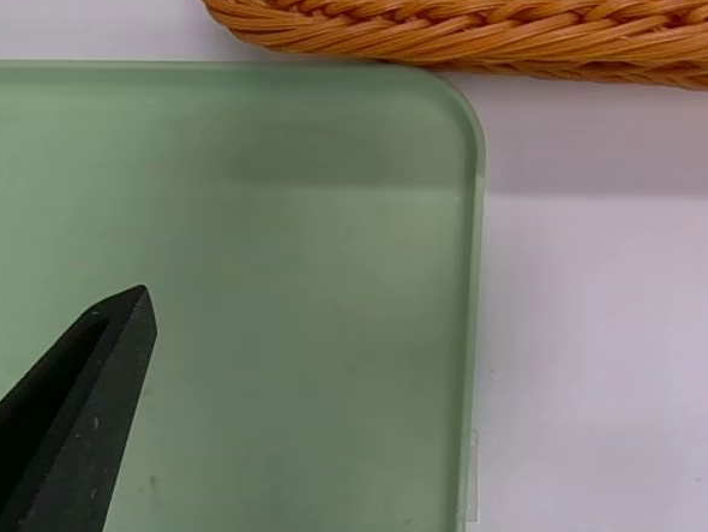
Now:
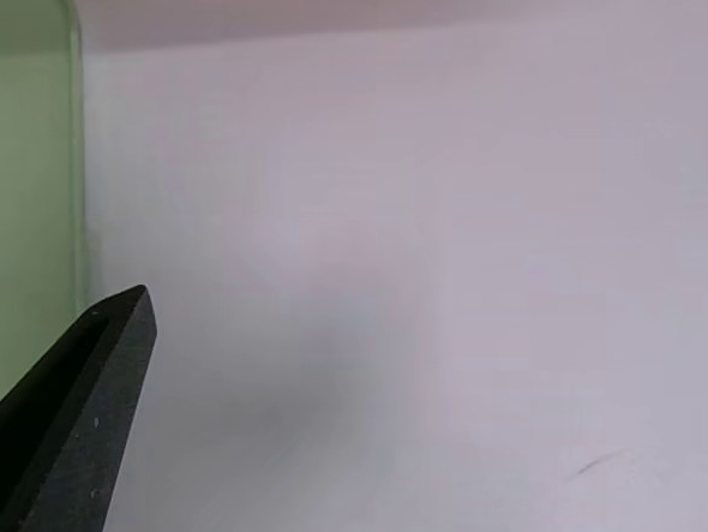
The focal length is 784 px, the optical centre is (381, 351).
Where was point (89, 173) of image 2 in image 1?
[481, 347]
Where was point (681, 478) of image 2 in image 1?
out of view
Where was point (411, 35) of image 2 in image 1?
out of view
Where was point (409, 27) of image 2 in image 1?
out of view
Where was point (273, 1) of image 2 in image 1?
out of view
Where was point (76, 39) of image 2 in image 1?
[480, 172]
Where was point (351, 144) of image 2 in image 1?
out of view
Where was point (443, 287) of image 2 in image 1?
out of view
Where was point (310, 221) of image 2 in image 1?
out of view
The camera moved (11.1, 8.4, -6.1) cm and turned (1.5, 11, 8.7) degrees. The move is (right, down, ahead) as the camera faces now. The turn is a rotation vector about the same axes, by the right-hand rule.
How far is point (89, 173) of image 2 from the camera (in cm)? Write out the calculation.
Match in image 1: (481, 347)
Lens distortion: small
With the camera's turn undone = (481, 347) rotated by (-1.5, -11, -8.7) degrees = (330, 364)
Shift in x = 330 - 89 = 241 px
Pixels from centre = 330 - 381 = -51 px
Depth = (focal length × move right - pixels from centre × move ahead) / shift = (784 × 11.1 - (-51) × (-6.1)) / 241 = (8702.4 - 311.1) / 241 = 8391.3 / 241 = 34.8 cm
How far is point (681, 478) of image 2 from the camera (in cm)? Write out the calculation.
Match in image 1: out of view, so can't triangulate
Depth by eye ≈ 32.3 cm
